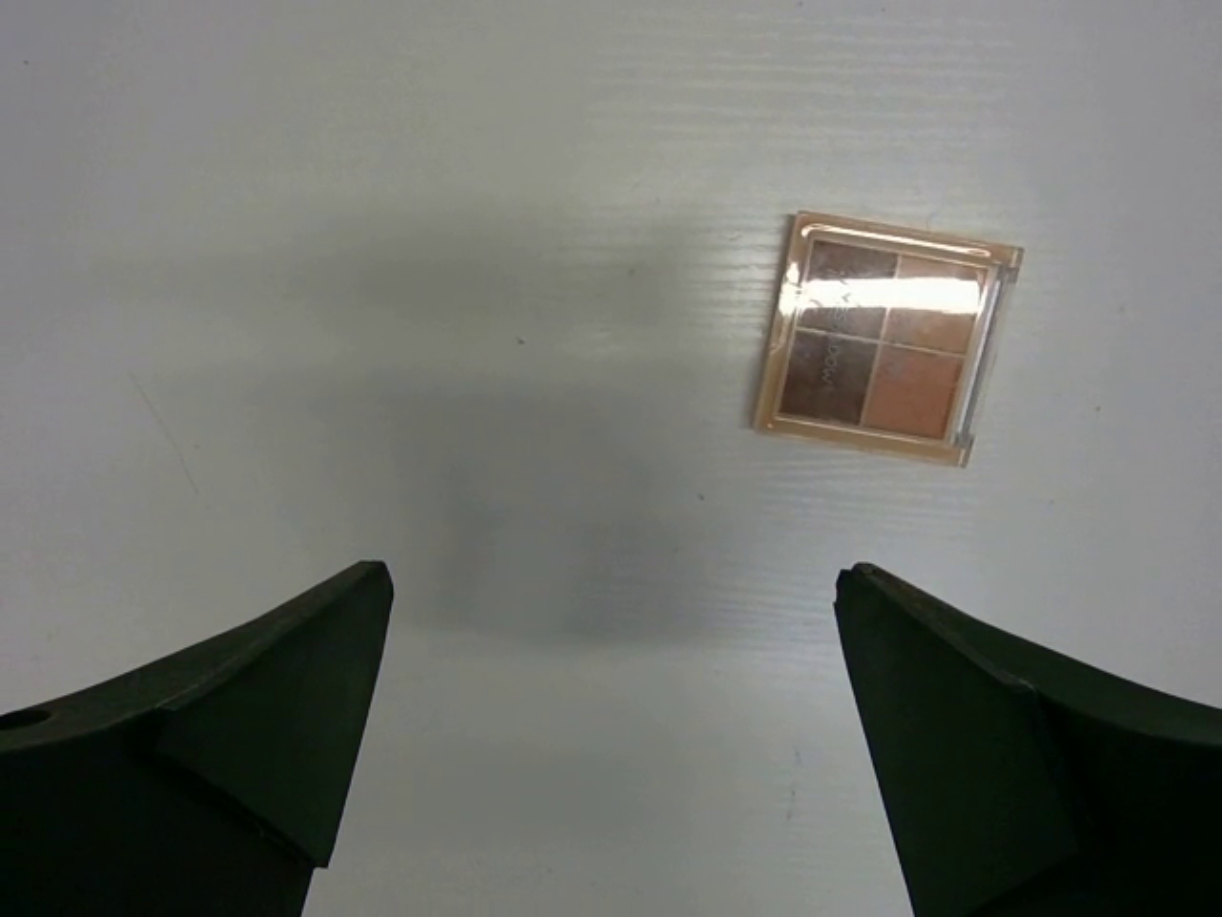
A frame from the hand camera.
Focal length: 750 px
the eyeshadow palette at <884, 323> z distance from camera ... 22.8 centimeters
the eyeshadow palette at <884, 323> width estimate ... 6.7 centimeters
